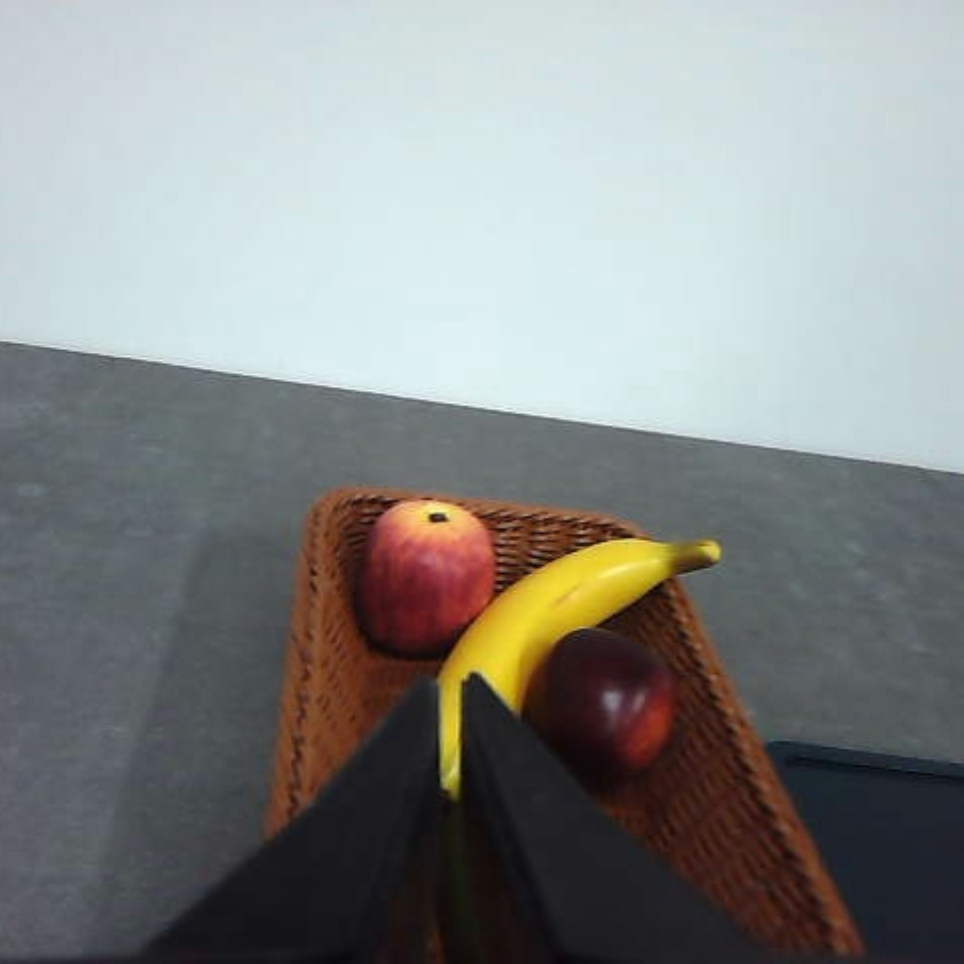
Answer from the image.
Relative to the gripper, the wicker basket located at (709, 804) is on the right.
With respect to the gripper tips, the lateral displacement of the banana located at (589, 583) is 0.068 m right.
Pointing the fingers straight at the dark tray located at (950, 858) calls for a shift of 0.230 m right and 0.240 m down.
The gripper, to aim squarely at the wicker basket located at (709, 804), must move in the image down.
From the lens, the wicker basket located at (709, 804) is about 0.372 m away.
